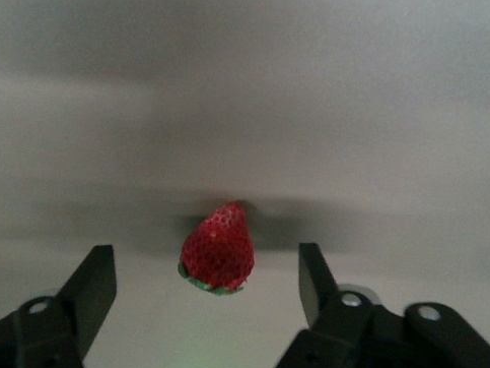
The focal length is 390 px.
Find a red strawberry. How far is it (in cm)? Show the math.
Pixel: (217, 260)
Edge pixels: (199, 287), (244, 213)
Size in the image = sqrt((244 - 199)^2 + (287 - 213)^2) = 87 px
Actual size ≈ 3.4 cm
Depth = focal length * actual size / size in the image = 390 * 3.4 / 87 = 15.2 cm
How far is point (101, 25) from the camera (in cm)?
13.9
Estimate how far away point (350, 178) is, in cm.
16.1
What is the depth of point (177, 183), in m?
0.165
